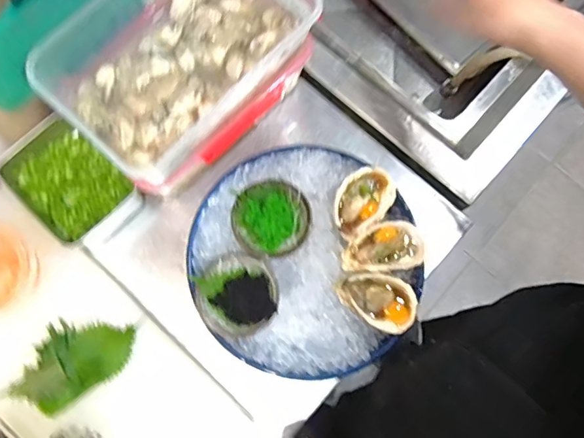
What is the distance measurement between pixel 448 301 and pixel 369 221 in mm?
934

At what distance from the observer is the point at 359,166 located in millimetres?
528

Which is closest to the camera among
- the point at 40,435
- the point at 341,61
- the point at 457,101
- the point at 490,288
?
the point at 40,435

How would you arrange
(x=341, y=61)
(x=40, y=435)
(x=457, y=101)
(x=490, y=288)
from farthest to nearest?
(x=490, y=288) > (x=457, y=101) > (x=341, y=61) > (x=40, y=435)

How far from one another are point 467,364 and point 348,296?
0.406 feet

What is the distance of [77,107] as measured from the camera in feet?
1.569

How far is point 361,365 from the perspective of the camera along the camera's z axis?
483 millimetres

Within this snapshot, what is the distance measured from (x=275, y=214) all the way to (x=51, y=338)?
0.270 meters

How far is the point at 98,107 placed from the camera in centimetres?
48.4

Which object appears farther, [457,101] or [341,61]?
[457,101]

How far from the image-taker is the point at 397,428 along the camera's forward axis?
38.9 centimetres

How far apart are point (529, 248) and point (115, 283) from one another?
1265mm

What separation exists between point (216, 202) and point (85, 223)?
6.12 inches

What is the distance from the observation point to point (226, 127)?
1.672ft

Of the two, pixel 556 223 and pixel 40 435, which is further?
pixel 556 223

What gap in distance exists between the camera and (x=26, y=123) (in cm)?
52.9

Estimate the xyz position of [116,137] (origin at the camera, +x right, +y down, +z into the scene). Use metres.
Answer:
(-0.180, -0.083, 0.482)

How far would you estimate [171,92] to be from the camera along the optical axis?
494 mm

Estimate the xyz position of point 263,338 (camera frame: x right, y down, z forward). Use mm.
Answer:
(-28, 119, 473)

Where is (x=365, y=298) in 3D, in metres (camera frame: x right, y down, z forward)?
(0.073, 0.079, 0.481)

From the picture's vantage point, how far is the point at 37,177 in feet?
1.751

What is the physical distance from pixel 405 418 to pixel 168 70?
1.330ft

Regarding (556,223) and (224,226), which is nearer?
(224,226)
